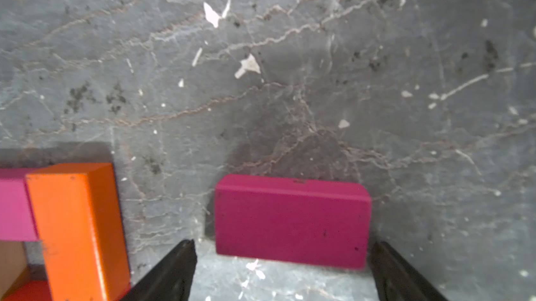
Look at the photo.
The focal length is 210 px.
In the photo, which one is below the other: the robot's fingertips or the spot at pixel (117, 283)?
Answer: the spot at pixel (117, 283)
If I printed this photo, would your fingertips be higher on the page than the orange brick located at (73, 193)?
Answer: no
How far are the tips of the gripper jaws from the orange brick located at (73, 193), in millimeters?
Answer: 95 millimetres
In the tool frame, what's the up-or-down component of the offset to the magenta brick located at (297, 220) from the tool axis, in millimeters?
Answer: up 22 millimetres
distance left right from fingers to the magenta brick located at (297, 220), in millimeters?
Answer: right 3 millimetres
